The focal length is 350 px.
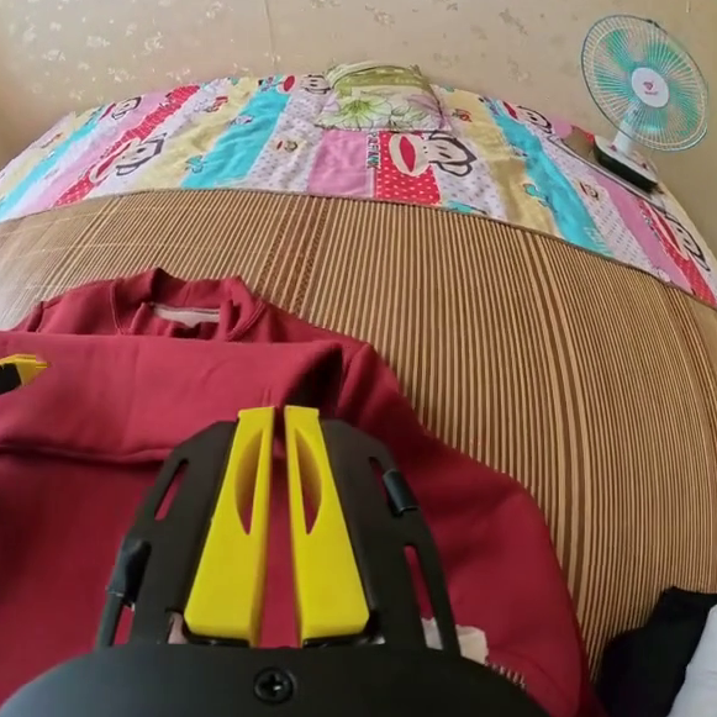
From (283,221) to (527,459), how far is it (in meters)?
0.465

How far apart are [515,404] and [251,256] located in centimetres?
39.1

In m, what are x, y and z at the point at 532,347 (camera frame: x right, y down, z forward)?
(0.222, -0.020, 0.427)

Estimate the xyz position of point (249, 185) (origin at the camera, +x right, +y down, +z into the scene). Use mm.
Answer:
(-182, -324, 588)

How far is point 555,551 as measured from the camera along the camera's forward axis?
28.9 centimetres

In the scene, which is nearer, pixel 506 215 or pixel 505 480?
pixel 505 480

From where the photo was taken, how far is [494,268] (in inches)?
19.71

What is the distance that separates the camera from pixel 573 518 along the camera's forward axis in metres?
0.310

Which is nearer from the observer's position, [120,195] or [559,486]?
[559,486]

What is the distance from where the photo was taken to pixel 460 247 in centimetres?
51.9

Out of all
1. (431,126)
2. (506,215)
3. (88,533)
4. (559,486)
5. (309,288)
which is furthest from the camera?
(431,126)

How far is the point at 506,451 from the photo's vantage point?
34.3cm

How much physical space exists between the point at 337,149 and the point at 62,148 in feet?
3.122

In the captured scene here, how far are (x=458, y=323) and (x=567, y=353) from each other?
0.505 feet

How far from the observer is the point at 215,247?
482mm

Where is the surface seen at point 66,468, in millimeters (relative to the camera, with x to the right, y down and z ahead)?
(-301, 106, 262)

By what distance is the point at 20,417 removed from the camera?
0.252m

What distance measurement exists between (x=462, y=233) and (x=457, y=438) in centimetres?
34.2

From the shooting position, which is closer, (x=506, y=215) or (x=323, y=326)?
(x=323, y=326)

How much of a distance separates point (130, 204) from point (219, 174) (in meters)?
0.182

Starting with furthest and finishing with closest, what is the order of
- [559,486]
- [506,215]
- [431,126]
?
[431,126]
[506,215]
[559,486]

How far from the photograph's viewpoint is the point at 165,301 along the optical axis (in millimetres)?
400

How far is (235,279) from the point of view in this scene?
1.374ft
